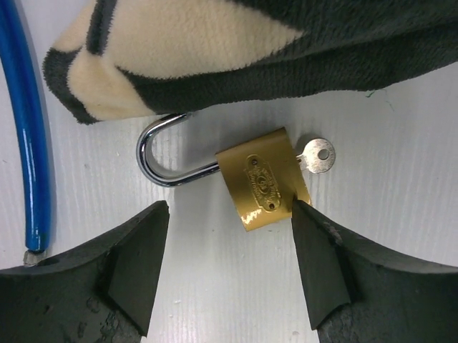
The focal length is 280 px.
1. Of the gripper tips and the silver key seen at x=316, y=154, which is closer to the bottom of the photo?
The gripper tips are nearer the bottom of the photo than the silver key seen at x=316, y=154.
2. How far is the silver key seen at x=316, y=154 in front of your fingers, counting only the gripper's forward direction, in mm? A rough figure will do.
Looks like 25 millimeters.
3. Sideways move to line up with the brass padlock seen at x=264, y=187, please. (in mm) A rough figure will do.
Roughly 19 millimeters right.
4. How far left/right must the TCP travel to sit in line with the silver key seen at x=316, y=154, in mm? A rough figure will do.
For the silver key seen at x=316, y=154: 49 millimeters right.
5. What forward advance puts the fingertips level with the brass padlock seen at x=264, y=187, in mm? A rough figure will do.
Roughly 6 millimeters.
